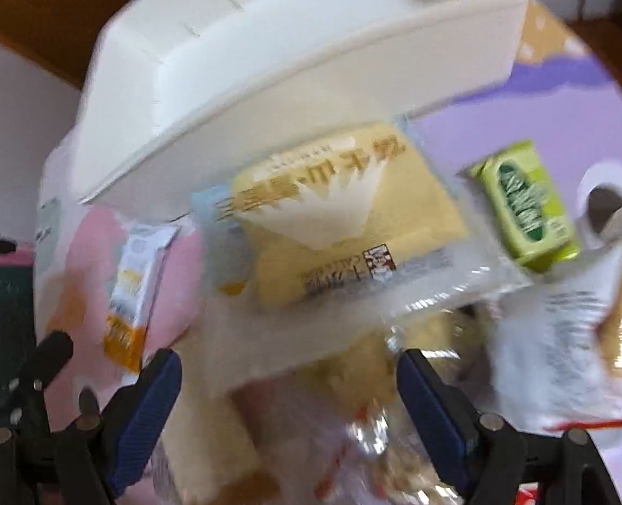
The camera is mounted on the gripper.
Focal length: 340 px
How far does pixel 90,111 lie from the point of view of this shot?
About 21.5 centimetres.
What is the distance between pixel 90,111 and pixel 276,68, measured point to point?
About 18.6 centimetres.
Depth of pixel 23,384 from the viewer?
About 10.0 centimetres.
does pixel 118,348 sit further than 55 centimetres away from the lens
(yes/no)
No.
